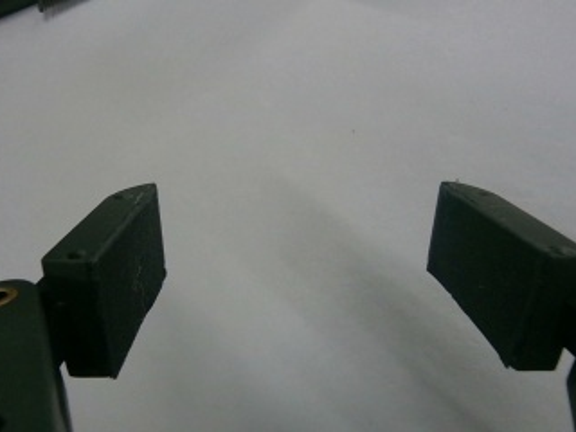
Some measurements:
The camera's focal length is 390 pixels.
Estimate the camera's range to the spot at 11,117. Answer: 24.0 cm
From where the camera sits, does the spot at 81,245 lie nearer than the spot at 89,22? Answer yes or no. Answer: yes
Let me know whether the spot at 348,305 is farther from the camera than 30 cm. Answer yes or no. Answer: no
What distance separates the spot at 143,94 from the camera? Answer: 22.0 cm
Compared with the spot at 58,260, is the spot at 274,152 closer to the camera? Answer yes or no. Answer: no
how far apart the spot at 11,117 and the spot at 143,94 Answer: 9.6 cm
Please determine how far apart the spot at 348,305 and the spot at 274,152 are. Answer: 7.8 cm
